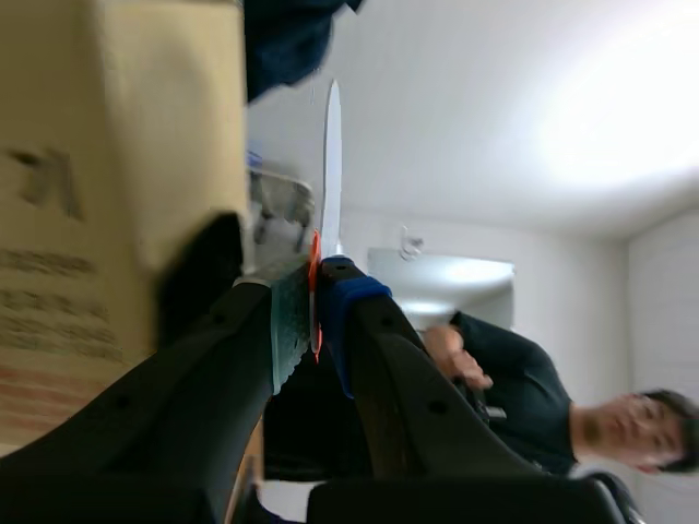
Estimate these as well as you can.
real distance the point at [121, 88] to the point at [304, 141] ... 73.4 in.
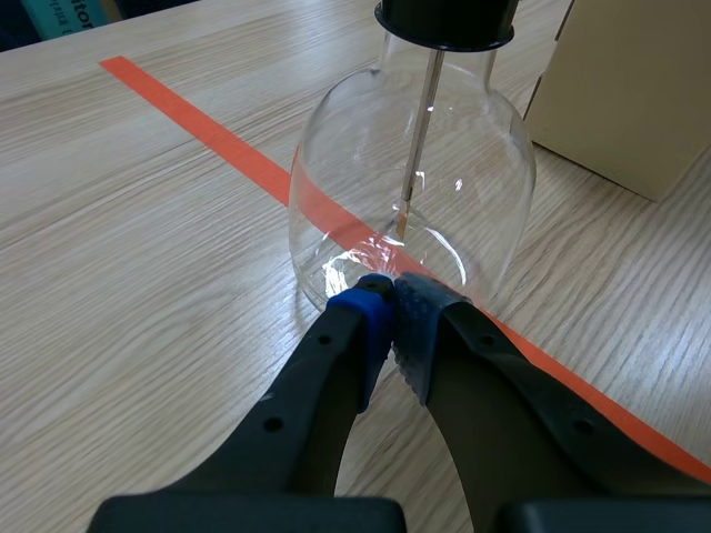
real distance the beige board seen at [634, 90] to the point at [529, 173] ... 5.4 in.
